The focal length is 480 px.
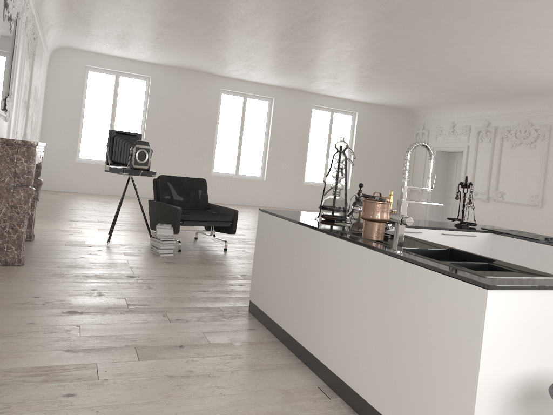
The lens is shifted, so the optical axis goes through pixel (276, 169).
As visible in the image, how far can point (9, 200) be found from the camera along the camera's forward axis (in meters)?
4.66

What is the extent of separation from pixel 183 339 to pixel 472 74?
31.3ft

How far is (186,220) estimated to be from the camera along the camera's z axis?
6.31m

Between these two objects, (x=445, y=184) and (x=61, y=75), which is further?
(x=445, y=184)

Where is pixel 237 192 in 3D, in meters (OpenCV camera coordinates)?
(-1.19, 0.72, 14.76)

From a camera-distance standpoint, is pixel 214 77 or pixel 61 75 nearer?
pixel 61 75

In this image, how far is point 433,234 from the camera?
411 centimetres

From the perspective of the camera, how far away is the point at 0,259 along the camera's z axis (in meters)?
4.65

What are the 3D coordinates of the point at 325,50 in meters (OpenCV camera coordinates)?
(1.03, -2.49, 10.03)

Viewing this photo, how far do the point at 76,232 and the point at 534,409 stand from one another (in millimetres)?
6381

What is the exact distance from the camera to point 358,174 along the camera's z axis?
1645 centimetres

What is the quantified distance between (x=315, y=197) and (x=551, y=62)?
8.37m

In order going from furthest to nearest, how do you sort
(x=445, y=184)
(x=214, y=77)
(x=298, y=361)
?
(x=445, y=184) → (x=214, y=77) → (x=298, y=361)

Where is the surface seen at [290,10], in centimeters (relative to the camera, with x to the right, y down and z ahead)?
(23, -258, 776)

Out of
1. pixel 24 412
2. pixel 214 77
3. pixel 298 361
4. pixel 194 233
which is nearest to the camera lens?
pixel 24 412

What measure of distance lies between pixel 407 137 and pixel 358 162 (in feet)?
7.37

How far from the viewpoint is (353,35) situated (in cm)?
877

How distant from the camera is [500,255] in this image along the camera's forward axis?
427cm

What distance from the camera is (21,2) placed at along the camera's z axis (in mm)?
5910

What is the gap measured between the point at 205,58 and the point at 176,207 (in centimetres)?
673

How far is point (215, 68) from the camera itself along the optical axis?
13323 millimetres

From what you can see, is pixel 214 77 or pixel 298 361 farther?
pixel 214 77

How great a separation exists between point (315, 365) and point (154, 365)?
3.20ft
